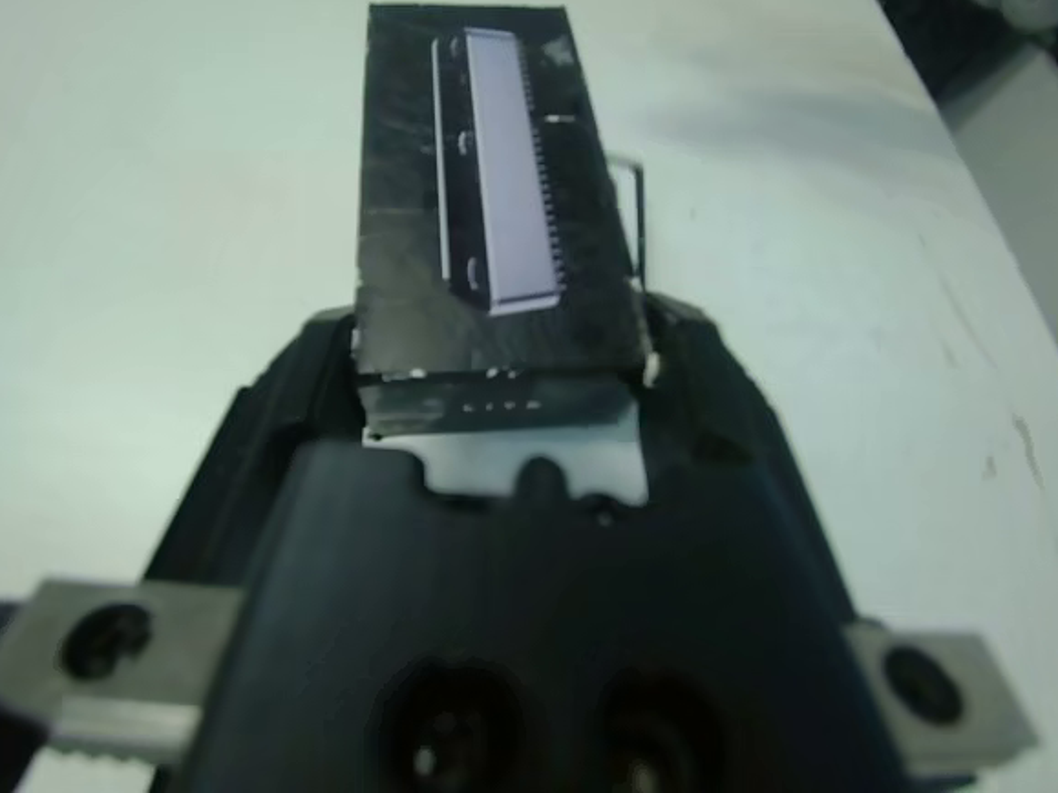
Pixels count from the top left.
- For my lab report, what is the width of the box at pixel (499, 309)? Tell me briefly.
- Side to side, the width of the box at pixel (499, 309) is about 4.9 cm.
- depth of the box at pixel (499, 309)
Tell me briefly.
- The box at pixel (499, 309) has a depth from the camera of 9.3 cm.
